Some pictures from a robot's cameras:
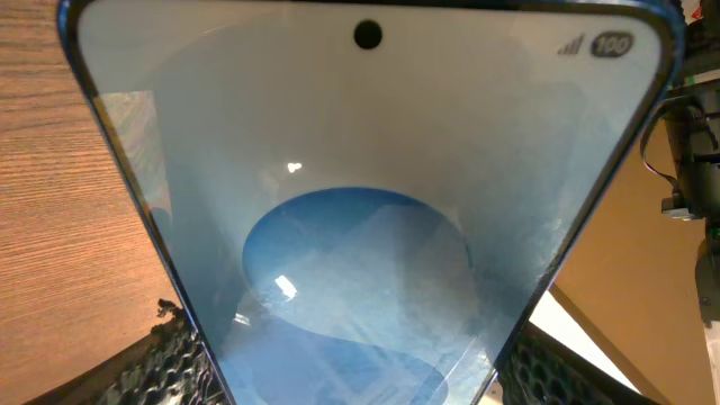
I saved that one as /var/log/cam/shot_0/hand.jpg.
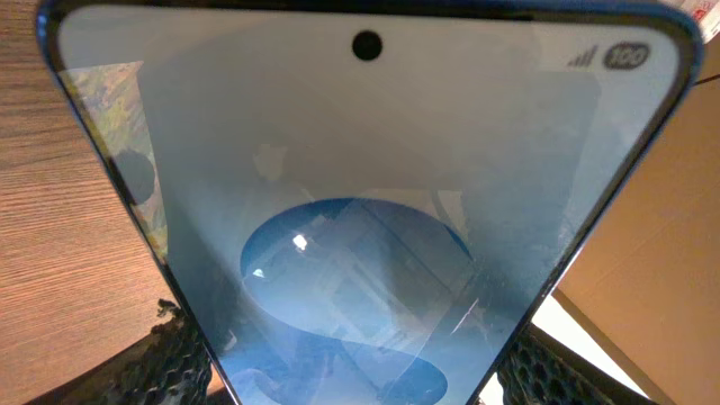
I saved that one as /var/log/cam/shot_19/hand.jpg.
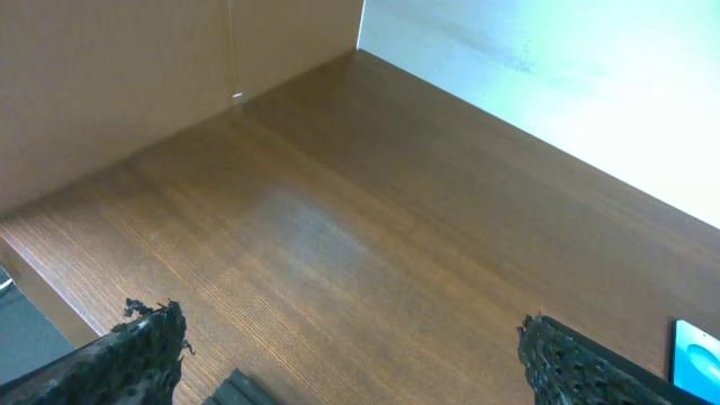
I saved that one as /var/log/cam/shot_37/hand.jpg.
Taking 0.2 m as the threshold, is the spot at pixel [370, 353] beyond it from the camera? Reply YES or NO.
YES
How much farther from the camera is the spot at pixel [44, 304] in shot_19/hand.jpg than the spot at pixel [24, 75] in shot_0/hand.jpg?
0.060 m
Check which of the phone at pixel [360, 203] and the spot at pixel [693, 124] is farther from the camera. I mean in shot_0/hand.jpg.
the spot at pixel [693, 124]
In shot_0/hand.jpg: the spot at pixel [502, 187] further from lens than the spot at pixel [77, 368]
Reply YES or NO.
NO
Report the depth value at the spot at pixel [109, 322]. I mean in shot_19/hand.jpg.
0.210 m
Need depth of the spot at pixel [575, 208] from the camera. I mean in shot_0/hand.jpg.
0.066 m
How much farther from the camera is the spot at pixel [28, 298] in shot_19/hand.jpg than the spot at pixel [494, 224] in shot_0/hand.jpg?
0.097 m
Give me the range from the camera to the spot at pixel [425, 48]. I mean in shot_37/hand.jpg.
0.853 m
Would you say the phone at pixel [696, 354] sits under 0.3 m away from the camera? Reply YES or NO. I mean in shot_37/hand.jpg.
NO
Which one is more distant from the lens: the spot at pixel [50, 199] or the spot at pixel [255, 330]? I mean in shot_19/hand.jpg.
the spot at pixel [50, 199]
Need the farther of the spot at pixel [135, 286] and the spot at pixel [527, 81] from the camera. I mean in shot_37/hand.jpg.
the spot at pixel [527, 81]
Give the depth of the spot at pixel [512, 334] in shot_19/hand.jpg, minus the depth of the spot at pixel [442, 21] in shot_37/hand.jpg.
-0.718 m
